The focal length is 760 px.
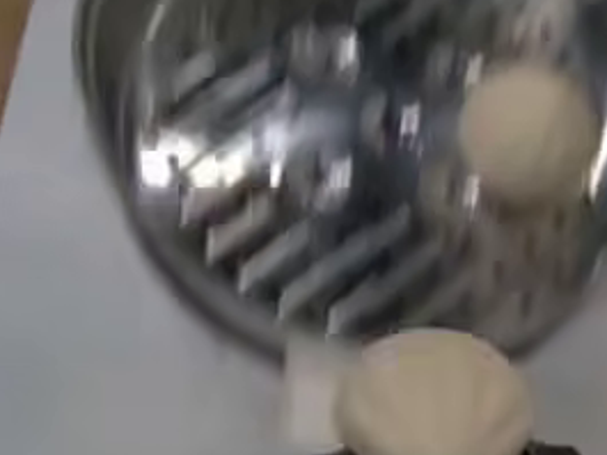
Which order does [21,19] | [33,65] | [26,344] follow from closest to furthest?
[26,344], [33,65], [21,19]

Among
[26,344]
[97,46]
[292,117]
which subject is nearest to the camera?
[97,46]

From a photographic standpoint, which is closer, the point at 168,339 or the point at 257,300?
the point at 257,300

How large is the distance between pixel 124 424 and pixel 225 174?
0.647 feet

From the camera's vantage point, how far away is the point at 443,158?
421 millimetres

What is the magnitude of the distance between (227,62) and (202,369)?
208 millimetres

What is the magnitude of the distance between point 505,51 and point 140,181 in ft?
0.727

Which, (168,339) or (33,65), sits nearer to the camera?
(168,339)

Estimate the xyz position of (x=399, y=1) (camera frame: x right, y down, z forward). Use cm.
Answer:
(5.8, -13.3, 45.5)

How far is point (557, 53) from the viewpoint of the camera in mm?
432

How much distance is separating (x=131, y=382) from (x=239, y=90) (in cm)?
21.4

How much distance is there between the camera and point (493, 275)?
39.6 cm

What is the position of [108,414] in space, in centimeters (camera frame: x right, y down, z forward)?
(-12.6, 12.4, 50.7)

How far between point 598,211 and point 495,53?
0.406 feet

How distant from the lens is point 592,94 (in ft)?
1.307

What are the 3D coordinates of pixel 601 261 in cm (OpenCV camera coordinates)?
(14.3, 1.6, 34.7)

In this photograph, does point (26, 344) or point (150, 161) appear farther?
point (26, 344)

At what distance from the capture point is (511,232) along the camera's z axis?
40.6 centimetres

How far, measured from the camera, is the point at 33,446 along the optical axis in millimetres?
496

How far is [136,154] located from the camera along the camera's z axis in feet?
1.280

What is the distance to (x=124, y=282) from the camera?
1.778ft

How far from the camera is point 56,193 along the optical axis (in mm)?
563

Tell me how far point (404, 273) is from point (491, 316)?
0.168 feet
